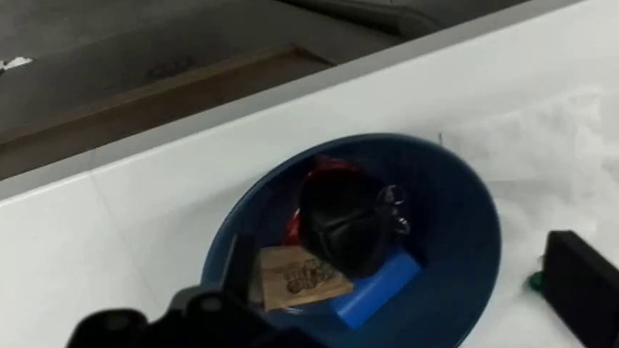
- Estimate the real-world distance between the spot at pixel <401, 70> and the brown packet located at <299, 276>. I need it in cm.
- 14.1 cm
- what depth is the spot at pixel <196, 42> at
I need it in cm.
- 69.5 cm
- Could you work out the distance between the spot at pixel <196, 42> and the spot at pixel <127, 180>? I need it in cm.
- 43.9 cm
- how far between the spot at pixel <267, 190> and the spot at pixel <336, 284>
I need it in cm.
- 8.2 cm
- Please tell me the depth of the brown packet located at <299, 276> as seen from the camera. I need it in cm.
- 32.9 cm
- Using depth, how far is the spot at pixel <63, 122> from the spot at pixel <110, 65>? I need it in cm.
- 22.4 cm
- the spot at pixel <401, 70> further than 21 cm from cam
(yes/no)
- Yes
